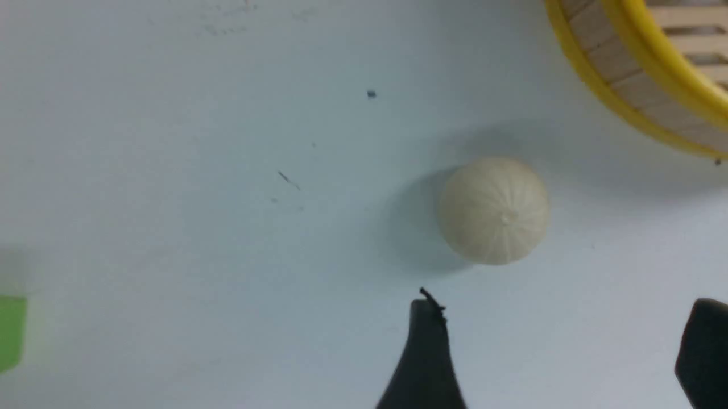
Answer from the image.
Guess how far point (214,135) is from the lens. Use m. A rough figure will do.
0.26 metres
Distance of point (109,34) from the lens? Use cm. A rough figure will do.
26 centimetres
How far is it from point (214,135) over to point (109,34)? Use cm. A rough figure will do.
7 centimetres
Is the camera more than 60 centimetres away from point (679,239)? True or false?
false
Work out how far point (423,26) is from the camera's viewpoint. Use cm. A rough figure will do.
26 centimetres
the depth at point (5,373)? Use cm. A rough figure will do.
26 centimetres
